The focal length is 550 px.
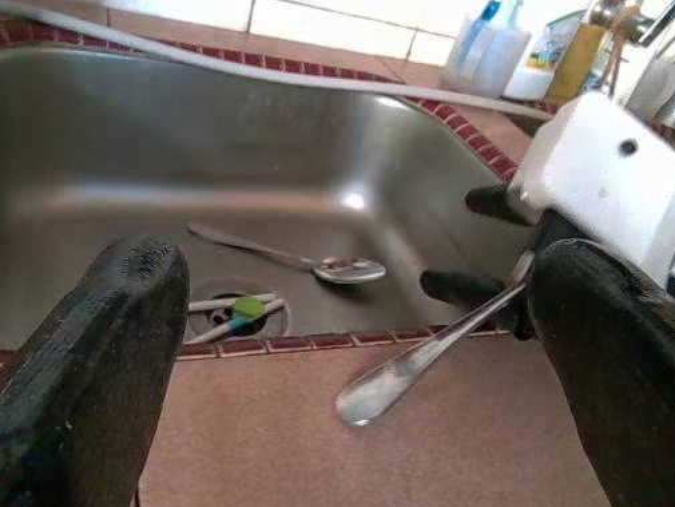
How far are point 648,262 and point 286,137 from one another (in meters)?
0.38

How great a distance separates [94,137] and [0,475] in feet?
1.43

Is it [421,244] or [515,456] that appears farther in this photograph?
[421,244]

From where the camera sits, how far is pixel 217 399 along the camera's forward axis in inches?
7.45

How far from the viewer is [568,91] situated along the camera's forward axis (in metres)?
0.68

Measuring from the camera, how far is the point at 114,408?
0.07m

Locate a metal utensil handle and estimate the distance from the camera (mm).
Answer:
(428, 361), 215 mm

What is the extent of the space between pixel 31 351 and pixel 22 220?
399 mm

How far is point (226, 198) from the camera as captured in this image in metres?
0.52

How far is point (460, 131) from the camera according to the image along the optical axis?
0.49 m

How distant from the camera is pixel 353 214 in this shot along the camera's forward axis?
561mm

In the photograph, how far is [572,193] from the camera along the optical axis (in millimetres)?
176

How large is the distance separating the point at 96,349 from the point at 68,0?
18.92 inches

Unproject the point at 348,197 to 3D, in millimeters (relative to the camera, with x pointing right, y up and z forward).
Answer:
(11, 59, 562)

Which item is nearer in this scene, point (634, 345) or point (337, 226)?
point (634, 345)

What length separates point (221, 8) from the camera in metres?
0.50

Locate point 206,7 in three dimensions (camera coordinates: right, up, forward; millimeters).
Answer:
(-123, 230, 490)

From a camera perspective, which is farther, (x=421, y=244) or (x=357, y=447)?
(x=421, y=244)
